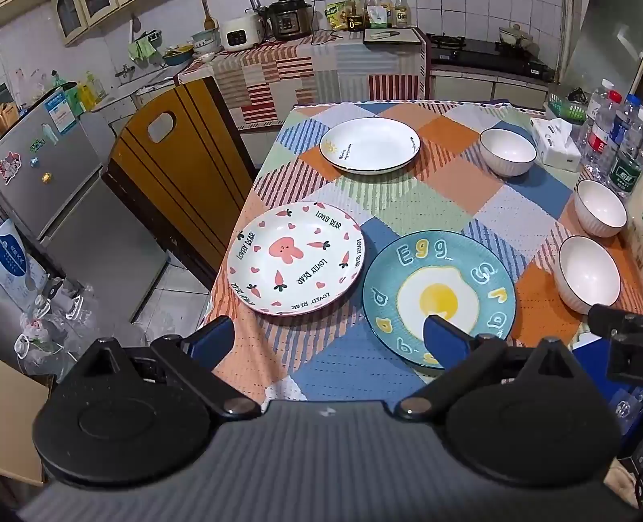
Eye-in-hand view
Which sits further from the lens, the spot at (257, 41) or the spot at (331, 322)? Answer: the spot at (257, 41)
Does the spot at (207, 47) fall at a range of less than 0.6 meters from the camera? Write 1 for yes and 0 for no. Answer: 0
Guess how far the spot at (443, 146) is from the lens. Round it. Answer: ~0.57 meters
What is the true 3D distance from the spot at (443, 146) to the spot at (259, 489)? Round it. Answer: ~0.66 meters
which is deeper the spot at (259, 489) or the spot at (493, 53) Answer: the spot at (493, 53)
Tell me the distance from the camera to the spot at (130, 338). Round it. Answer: ~1.20 meters
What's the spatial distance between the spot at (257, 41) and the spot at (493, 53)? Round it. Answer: ~1.30 meters
